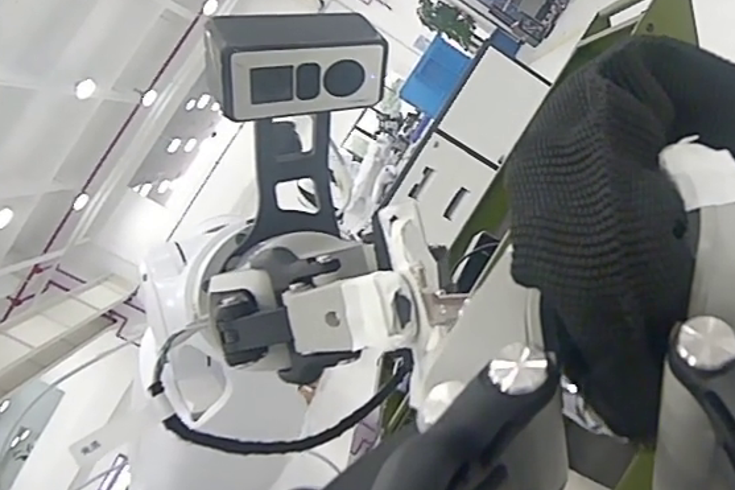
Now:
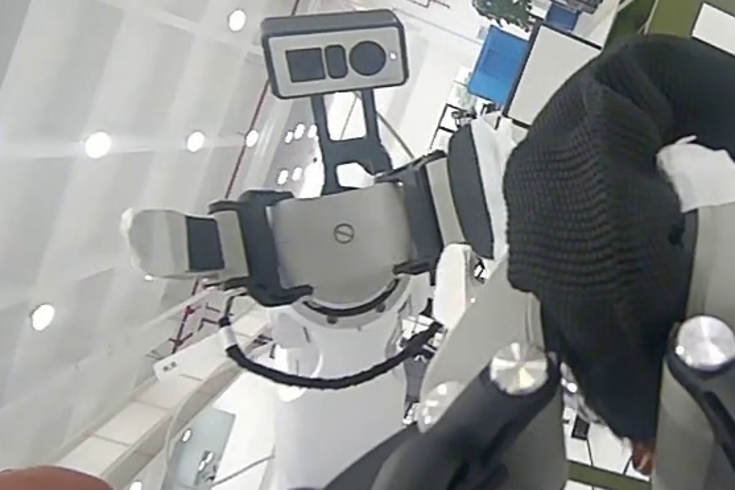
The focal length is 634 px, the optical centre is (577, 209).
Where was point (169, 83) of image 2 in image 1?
[74, 23]
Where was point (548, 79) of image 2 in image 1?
[483, 102]
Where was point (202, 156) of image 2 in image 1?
[89, 106]
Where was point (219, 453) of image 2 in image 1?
[38, 431]
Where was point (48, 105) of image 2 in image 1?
out of view
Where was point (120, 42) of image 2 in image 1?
out of view
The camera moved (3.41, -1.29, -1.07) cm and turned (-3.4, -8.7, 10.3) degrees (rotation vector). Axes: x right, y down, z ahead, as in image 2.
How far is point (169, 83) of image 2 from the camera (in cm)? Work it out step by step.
Match in image 1: (74, 23)
Lens distortion: too large to triangulate
Estimated depth ≈ 518.9 cm
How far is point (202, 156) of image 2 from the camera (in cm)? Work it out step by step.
Match in image 1: (89, 106)
Lens distortion: too large to triangulate
Estimated depth ≈ 578.7 cm
